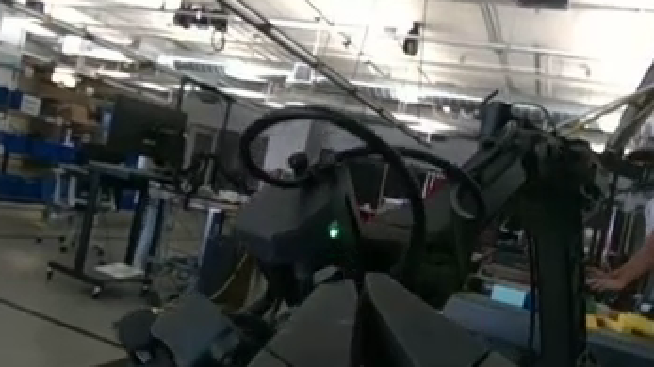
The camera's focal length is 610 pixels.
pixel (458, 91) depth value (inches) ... 212.4
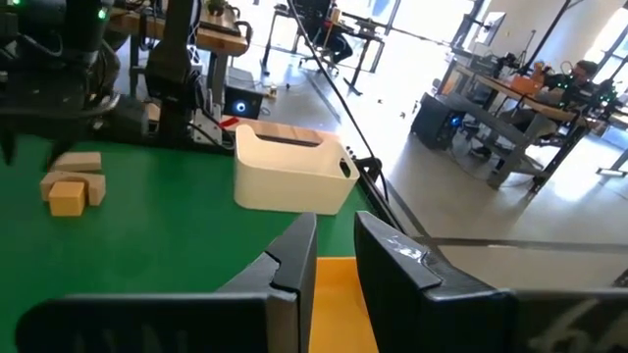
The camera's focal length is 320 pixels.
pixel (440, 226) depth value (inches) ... 86.5
